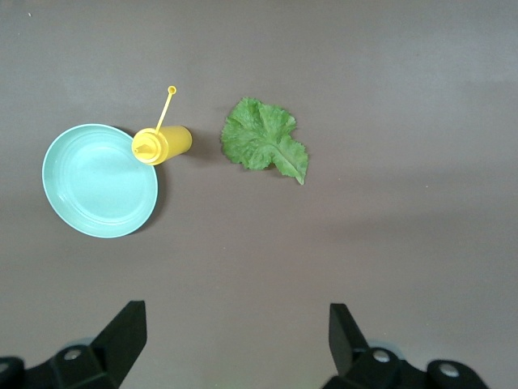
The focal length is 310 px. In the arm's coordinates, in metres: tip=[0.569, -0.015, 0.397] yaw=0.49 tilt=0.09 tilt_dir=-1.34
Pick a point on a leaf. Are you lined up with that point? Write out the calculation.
Leaf: at (257, 141)
Where the gripper would land: (257, 183)
Offset right in the picture ≈ 0.001 m
Offset up in the picture ≈ 0.073 m
Picture right, in the arm's axes = (cos(yaw), sin(yaw)) = (cos(0.49), sin(0.49)) = (0.882, 0.471)
Picture up, in the arm's axes = (-sin(yaw), cos(yaw)) = (-0.471, 0.882)
Move = offset right × picture right + offset up × picture up = 0.001 × (0.882, 0.471) + 0.073 × (-0.471, 0.882) = (-0.034, 0.065) m
New position = tip + move = (0.569, -0.015) + (-0.034, 0.065) = (0.535, 0.050) m
Distance to move = √((-0.034)² + 0.065²) = 0.073 m
Lined up (within 0.02 m)? 0.073 ≥ 0.02, so no
